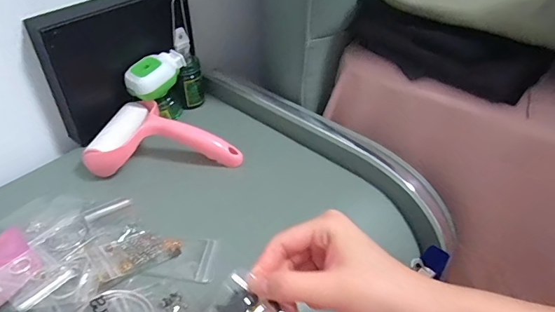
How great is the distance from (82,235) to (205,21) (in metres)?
0.39

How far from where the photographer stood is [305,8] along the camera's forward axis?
48.9 centimetres

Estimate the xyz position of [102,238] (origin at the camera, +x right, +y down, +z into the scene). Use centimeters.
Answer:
(-17.7, 8.3, 40.8)

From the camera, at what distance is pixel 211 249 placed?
1.338 ft

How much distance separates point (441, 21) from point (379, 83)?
0.317 ft

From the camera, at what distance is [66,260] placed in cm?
37.6

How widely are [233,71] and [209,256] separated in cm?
35.5

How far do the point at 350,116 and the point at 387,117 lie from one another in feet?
0.17

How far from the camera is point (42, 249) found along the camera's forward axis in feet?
1.27

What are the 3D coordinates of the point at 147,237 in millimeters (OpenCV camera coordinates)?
(-131, 82, 410)

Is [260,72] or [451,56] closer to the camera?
[451,56]

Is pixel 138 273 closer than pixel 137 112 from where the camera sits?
Yes

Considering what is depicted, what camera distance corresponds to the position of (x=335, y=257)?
264mm

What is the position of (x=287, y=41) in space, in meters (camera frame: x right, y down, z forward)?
(0.013, -0.155, 0.549)

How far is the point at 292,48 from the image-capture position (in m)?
0.54

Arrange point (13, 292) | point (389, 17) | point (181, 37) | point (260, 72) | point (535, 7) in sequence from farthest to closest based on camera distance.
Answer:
point (260, 72)
point (181, 37)
point (389, 17)
point (535, 7)
point (13, 292)

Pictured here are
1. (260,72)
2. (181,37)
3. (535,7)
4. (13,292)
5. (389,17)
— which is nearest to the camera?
(13,292)

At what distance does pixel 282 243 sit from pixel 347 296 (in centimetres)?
5.2

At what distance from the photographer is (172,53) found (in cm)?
53.8

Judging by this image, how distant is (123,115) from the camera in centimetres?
51.2

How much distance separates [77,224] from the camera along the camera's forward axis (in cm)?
41.9

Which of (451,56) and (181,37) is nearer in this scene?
(451,56)

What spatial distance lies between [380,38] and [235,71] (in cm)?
25.0
